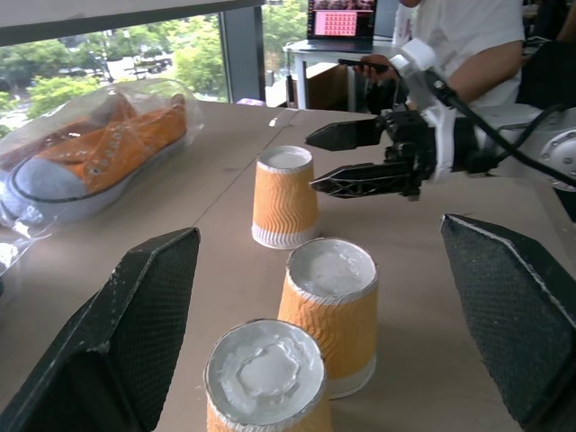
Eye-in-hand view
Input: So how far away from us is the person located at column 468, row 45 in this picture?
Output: About 33.1 inches.
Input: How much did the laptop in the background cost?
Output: Can't tell from the photo
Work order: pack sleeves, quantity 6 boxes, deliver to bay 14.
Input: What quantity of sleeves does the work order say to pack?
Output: 6 boxes
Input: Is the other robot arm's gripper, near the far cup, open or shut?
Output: Its jaws are open.
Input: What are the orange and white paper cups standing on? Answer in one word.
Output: Table
